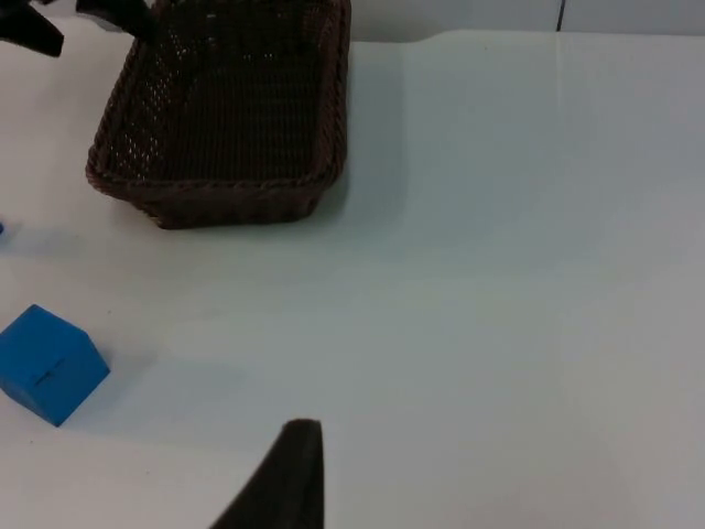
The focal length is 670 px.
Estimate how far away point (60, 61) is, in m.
0.737
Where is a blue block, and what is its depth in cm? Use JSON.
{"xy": [52, 366], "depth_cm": 41.9}
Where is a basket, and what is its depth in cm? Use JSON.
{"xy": [224, 131], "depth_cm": 63.7}
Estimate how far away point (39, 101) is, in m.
0.689
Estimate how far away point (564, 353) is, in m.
0.460
